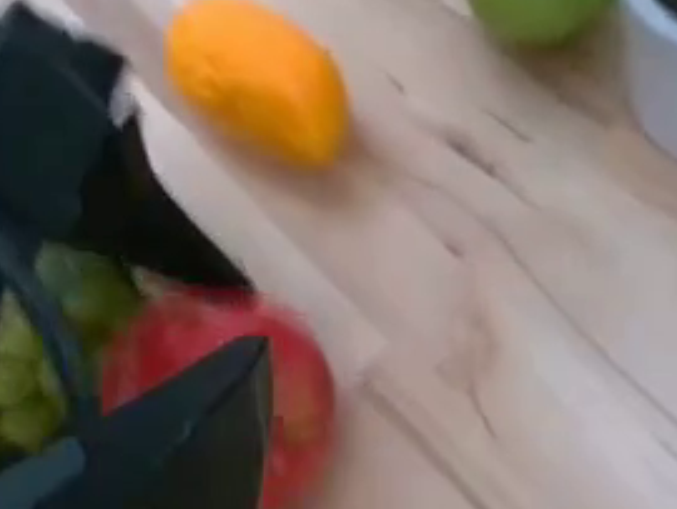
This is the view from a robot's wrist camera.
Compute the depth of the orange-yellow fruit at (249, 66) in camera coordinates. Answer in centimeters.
Roughly 33.9 centimeters.
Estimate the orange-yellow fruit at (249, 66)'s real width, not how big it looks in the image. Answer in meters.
It measures about 0.054 meters.
